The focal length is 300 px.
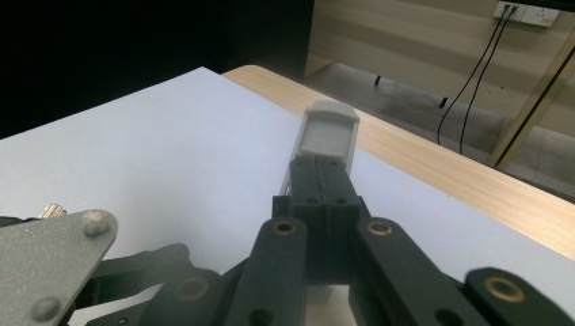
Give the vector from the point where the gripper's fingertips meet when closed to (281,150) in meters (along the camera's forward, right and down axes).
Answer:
(0.208, -0.015, -0.020)

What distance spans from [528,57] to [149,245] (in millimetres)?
1329

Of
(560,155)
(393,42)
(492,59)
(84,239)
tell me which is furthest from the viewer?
(560,155)

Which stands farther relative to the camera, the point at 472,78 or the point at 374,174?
the point at 472,78

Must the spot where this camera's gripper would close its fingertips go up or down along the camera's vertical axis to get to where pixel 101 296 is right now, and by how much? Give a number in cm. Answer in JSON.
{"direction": "down", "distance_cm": 4.3}

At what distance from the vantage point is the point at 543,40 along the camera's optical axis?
3.244ft

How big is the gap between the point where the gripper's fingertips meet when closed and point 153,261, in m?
0.07

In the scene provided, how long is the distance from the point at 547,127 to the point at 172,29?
1.34 meters

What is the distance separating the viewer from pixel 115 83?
0.67m

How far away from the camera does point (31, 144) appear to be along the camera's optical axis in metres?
0.32

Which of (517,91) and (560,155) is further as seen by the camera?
(560,155)

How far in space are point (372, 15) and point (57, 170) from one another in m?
1.32

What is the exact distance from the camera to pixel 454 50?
3.792 ft

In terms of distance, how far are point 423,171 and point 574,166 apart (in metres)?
1.52

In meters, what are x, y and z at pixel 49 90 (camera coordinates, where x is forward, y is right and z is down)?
(0.576, -0.468, -0.142)

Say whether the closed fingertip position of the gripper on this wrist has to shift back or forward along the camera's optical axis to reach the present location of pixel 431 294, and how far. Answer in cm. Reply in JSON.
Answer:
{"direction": "back", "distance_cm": 6.3}

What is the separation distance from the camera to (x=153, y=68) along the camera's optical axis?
2.364ft

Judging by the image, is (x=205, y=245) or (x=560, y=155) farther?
(x=560, y=155)

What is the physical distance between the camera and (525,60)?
1.05m

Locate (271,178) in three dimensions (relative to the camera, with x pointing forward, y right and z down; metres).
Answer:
(0.288, -0.015, 0.016)

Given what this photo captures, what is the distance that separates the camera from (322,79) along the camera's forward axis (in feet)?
6.19

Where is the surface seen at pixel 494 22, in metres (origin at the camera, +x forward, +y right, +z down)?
(1.036, 0.734, -0.496)

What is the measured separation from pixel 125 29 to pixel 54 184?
19.00 inches

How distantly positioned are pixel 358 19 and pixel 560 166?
113.1 cm

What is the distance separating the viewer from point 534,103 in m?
1.09

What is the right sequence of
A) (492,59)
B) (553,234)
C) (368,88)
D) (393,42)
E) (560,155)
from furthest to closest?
(368,88) > (560,155) > (393,42) > (492,59) > (553,234)

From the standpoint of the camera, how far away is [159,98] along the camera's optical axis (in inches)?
15.69
